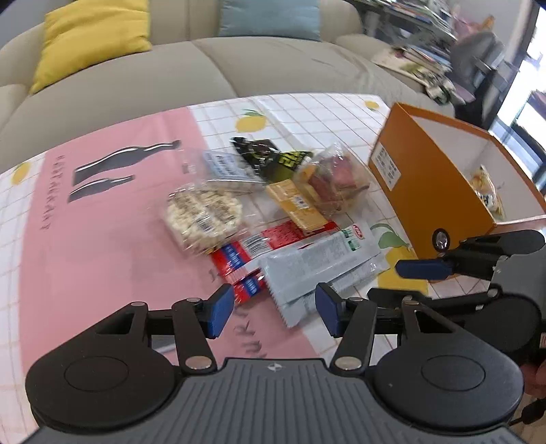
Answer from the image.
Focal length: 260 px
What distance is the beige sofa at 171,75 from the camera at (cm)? around 49.3 centimeters
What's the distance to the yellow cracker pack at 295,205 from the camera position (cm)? around 26.1 centimeters
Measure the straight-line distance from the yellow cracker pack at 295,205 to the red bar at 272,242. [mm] around 47 millimeters
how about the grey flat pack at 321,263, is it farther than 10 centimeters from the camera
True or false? true
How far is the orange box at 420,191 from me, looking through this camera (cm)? around 26.4 centimeters
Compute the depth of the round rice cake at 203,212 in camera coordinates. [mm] around 240 millimeters
